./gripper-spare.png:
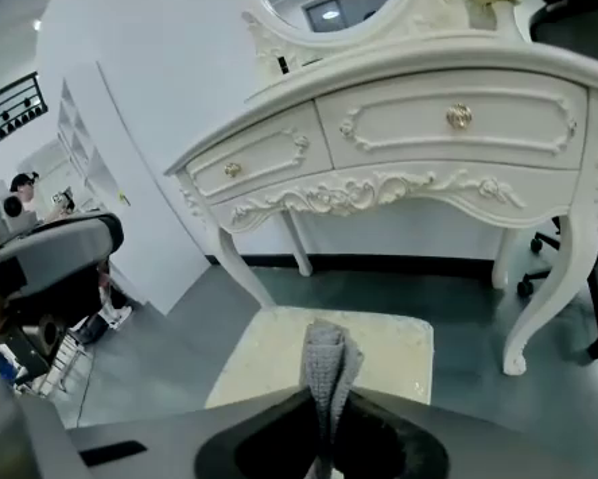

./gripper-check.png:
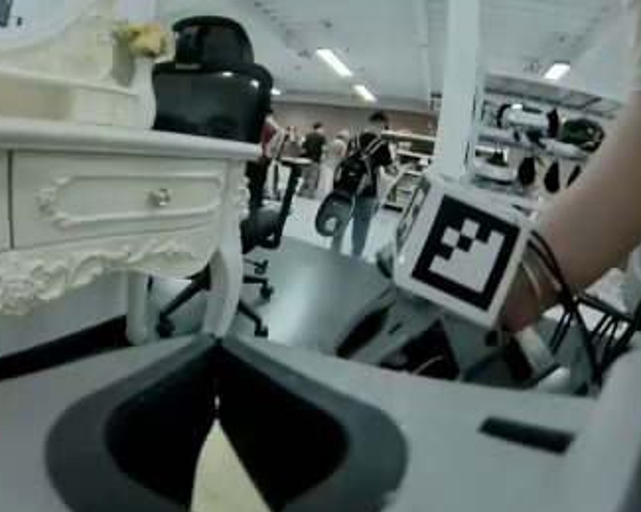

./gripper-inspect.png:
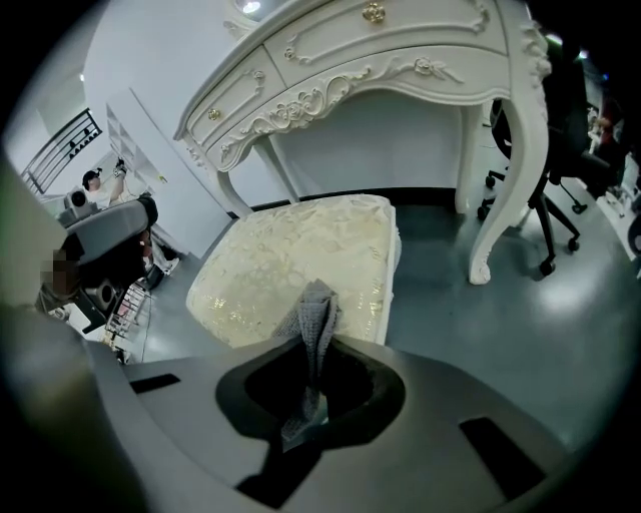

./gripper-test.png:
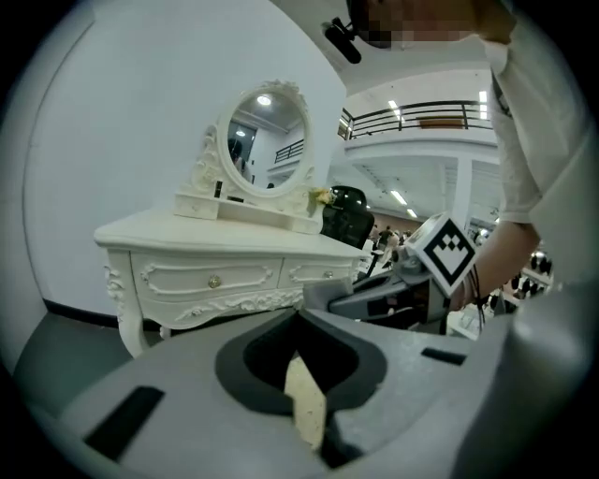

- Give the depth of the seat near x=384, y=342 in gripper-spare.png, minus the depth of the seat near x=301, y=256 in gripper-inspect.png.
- 7.7 centimeters.
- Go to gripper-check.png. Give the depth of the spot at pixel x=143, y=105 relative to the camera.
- 62.3 centimeters.
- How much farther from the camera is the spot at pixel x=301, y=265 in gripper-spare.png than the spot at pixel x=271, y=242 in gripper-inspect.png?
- 87.4 centimeters.
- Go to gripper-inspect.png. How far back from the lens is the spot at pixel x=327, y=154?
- 68.0 centimeters.
